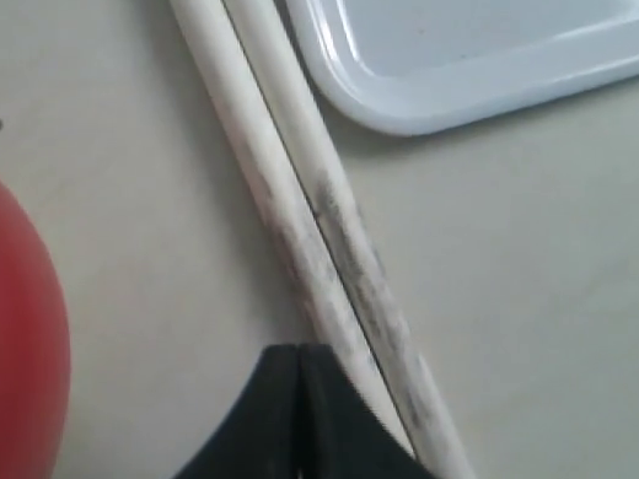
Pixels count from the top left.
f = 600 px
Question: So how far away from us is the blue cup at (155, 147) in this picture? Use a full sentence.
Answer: There isn't a blue cup in this view.

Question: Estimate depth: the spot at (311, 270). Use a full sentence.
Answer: The spot at (311, 270) is at a depth of 6.7in.

